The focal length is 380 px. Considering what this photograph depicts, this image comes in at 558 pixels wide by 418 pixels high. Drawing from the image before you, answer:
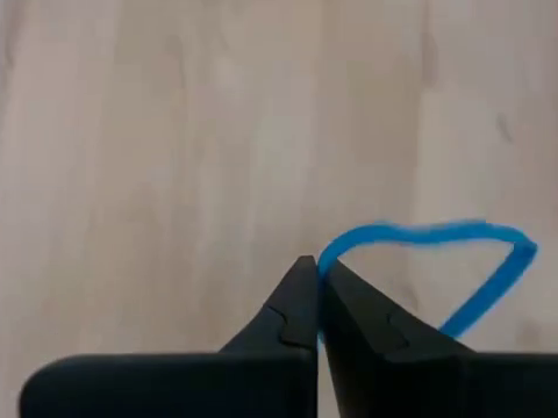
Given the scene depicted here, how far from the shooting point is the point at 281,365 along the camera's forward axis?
3.5cm

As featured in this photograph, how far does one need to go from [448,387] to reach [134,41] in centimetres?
19.0

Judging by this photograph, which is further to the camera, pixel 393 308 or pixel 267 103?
pixel 267 103

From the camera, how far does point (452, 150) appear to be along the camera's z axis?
0.550 ft

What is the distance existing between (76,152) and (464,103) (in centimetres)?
17.8

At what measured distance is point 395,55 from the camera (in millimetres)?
174

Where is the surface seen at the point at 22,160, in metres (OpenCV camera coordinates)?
(-0.117, -0.022, 0.172)

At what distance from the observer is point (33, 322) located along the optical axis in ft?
0.54

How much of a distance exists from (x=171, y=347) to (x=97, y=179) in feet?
0.27

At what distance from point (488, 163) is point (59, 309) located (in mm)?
200

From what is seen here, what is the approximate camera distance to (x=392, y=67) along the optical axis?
0.17 m

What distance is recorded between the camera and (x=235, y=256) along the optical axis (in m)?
0.17

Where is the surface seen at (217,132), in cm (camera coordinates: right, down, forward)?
(-2.8, -3.4, 17.1)

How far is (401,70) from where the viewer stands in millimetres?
173

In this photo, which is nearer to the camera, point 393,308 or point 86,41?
point 393,308

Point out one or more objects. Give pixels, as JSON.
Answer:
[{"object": "blue band", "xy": [434, 261]}]

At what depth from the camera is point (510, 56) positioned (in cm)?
17.2
